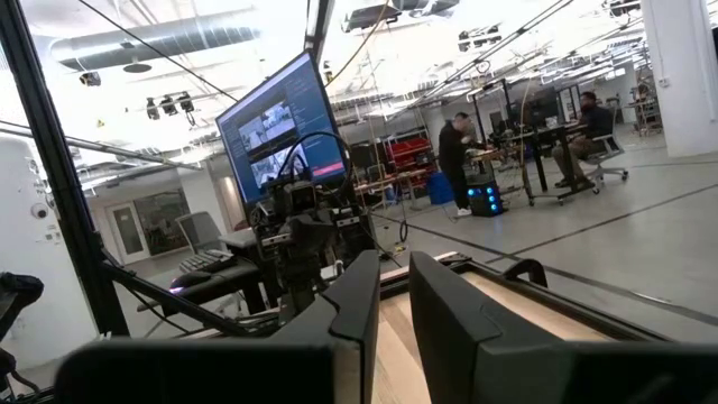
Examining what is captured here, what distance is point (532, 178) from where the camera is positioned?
5482 millimetres

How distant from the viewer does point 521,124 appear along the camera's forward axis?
5020 millimetres

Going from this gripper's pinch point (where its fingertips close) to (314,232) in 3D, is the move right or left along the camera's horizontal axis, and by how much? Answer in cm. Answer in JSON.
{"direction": "left", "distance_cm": 8.0}

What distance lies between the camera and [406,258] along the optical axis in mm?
4064

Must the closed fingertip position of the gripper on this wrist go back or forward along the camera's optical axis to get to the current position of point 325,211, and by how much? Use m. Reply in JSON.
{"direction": "forward", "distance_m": 0.488}

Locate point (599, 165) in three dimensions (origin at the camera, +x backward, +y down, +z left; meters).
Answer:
(-5.138, -0.536, -3.429)

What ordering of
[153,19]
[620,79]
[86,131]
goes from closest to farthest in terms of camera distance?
[153,19], [86,131], [620,79]

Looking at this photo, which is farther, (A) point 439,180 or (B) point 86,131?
(A) point 439,180

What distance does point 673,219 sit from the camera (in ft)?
10.36

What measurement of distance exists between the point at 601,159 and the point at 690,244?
292.3cm

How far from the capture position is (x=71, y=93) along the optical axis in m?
4.17

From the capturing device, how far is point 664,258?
8.205 ft

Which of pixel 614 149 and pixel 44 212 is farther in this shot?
pixel 614 149

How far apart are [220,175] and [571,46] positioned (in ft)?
18.12

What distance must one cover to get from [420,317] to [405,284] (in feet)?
2.38

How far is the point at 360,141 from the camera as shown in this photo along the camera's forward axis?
557.6cm

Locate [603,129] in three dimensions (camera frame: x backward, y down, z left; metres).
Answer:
(-4.795, -0.980, -3.247)

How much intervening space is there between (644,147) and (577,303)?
619.0 centimetres

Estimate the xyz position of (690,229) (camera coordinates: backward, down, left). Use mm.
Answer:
(-2855, 210, -2630)

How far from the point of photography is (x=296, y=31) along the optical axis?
11.773 feet

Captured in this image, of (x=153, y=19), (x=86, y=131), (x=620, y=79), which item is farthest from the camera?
(x=620, y=79)

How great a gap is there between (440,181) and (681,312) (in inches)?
167.15

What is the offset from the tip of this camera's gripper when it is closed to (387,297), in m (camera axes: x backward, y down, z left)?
(-0.672, 0.186, -0.050)

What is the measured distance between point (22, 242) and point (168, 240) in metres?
1.89

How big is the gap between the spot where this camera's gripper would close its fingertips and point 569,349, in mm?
73

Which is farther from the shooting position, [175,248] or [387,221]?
[387,221]

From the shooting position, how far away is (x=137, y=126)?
4991 mm
